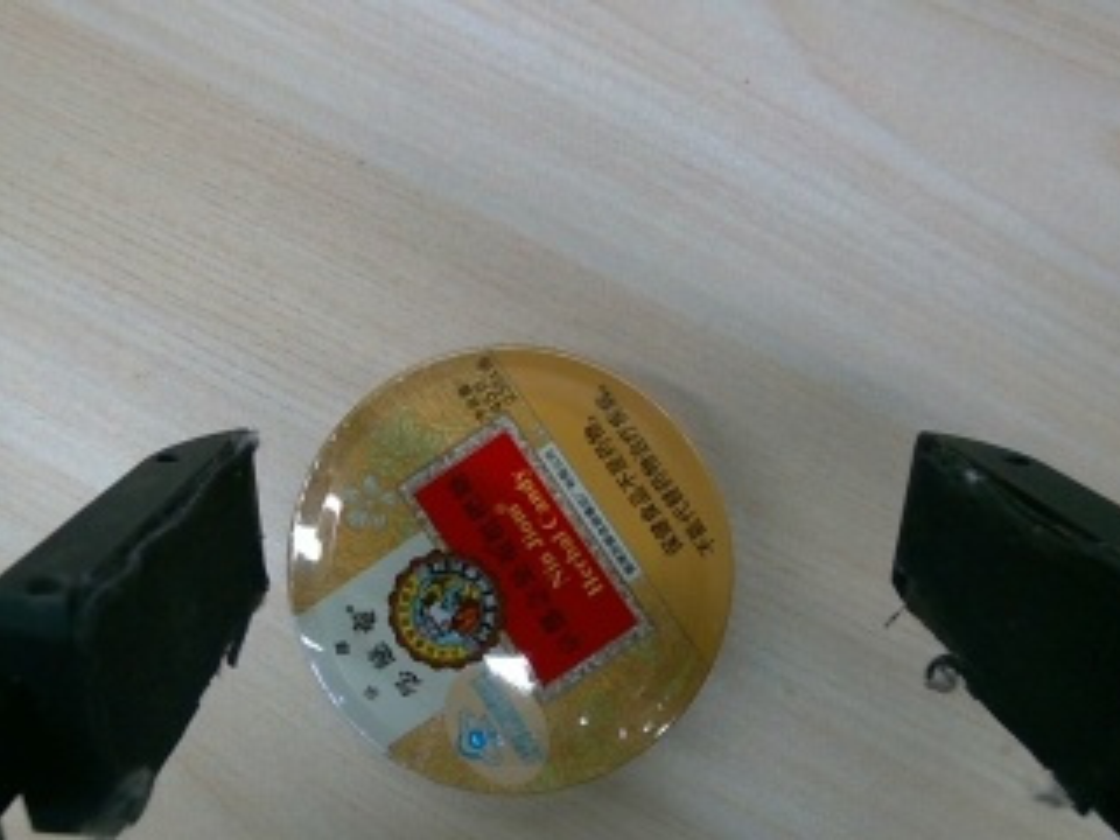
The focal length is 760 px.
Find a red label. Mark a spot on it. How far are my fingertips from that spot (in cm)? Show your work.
Where the fingertips would meet: pixel (572, 477), depth ≈ 11.2 cm
Red label: pixel (509, 572), depth ≈ 12.1 cm
Forward = object depth - fingertip depth = 12.1 - 11.2 = 0.9 cm
Right of the fingertips ≈ -0.9 cm
Down from the fingertips ≈ 1.6 cm
Total distance = √(forward² + right² + down²) = √(0.9² + (-0.9)² + 1.6²) = 2.0 cm
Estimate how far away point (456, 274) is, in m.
0.146
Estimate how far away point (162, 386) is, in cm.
14.8
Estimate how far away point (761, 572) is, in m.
0.141
